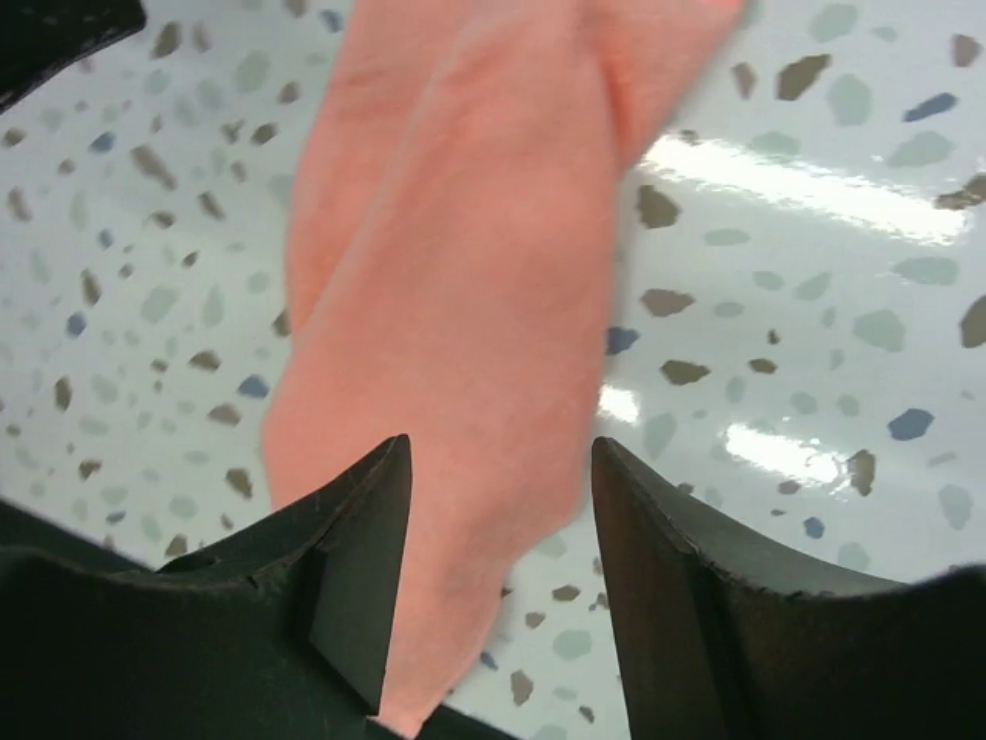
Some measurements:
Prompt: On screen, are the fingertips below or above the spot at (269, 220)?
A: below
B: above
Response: A

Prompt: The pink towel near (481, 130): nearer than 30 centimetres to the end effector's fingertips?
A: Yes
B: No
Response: A

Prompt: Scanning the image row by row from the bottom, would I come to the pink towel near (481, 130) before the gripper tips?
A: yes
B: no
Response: B

